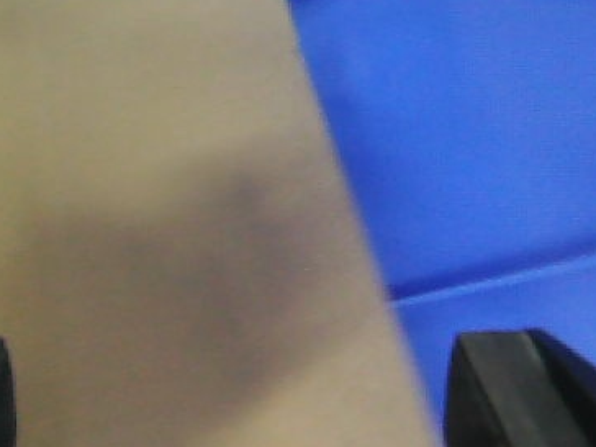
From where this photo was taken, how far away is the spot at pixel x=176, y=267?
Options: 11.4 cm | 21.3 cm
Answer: 21.3 cm
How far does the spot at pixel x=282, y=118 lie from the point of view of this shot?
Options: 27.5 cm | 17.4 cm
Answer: 27.5 cm
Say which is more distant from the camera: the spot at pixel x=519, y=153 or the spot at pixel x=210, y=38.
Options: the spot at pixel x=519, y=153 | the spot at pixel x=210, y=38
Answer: the spot at pixel x=519, y=153
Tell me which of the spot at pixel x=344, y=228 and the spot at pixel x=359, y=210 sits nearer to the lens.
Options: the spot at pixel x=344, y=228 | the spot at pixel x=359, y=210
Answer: the spot at pixel x=344, y=228
